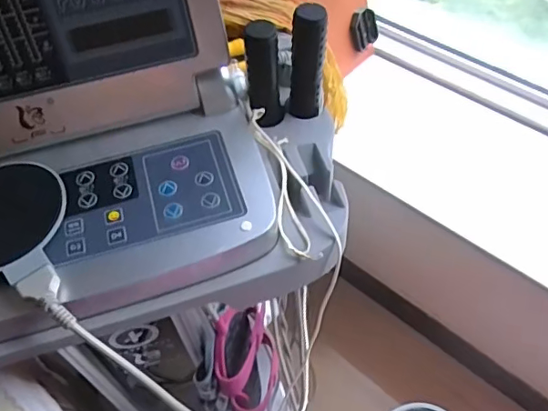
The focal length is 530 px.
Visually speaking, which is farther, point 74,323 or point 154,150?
point 154,150

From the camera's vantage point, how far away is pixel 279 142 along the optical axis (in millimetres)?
478

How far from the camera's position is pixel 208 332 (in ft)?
2.149

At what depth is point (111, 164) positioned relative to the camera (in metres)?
0.457

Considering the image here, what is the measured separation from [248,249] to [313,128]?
0.152 m

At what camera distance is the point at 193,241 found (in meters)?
0.410

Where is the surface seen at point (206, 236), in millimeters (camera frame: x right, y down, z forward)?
(-53, 24, 411)

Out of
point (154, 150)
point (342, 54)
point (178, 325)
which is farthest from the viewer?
point (342, 54)

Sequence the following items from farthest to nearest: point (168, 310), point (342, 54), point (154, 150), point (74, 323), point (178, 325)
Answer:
point (342, 54), point (178, 325), point (154, 150), point (168, 310), point (74, 323)

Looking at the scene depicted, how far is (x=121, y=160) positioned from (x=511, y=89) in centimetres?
79.2

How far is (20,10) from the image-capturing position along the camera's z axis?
403mm

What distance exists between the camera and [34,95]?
437 mm

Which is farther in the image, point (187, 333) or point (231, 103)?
point (187, 333)

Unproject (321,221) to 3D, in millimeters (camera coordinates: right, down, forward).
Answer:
(40, 13, 441)

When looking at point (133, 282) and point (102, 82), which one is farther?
point (102, 82)

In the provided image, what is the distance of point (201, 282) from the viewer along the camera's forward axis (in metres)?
0.413

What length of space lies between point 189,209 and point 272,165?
0.304 ft

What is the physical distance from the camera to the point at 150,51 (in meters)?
0.443

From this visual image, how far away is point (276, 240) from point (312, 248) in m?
0.030

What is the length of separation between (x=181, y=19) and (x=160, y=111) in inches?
3.19

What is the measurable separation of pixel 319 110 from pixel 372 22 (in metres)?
0.566

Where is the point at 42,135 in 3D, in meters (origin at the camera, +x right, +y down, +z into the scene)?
(-0.198, -0.060, 0.452)

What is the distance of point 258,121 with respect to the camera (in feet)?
1.589
